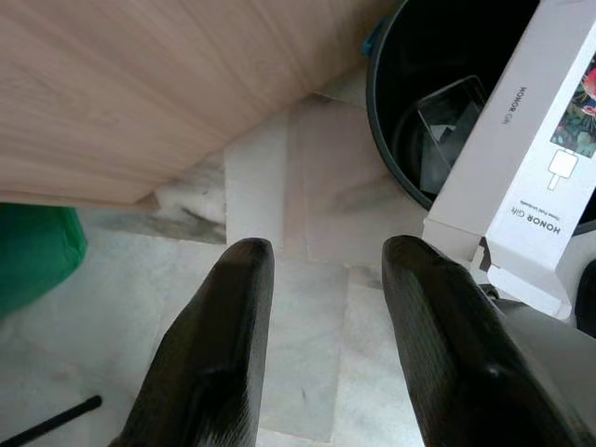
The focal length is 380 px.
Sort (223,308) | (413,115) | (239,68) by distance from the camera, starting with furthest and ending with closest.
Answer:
(413,115) > (239,68) > (223,308)

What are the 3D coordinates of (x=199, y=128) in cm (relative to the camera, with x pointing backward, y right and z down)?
(-56.2, -15.1, -14.2)

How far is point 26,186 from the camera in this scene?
0.445m

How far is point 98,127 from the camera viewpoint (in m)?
0.412

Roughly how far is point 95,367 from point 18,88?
68.8 centimetres

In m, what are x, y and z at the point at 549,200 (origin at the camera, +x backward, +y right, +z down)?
(-0.319, 0.211, -0.020)

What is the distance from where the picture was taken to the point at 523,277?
0.281 m

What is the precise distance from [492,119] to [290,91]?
0.366 m

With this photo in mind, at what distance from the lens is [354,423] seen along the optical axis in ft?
2.081

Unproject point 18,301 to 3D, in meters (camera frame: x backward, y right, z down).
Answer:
(-0.806, -0.606, 0.165)

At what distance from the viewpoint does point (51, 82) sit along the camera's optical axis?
1.048 feet

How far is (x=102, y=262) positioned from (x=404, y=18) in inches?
28.44

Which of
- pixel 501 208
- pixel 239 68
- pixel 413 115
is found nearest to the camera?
pixel 501 208

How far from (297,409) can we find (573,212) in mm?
526

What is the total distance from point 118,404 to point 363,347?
0.542 m

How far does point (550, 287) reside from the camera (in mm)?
285

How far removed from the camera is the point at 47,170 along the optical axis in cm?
43.7

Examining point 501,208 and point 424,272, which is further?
point 501,208

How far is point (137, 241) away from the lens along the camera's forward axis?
0.761 metres

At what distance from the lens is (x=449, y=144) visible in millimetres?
611

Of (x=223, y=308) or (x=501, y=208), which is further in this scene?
(x=501, y=208)

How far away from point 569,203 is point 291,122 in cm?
48.2

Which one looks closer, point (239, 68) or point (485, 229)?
point (485, 229)
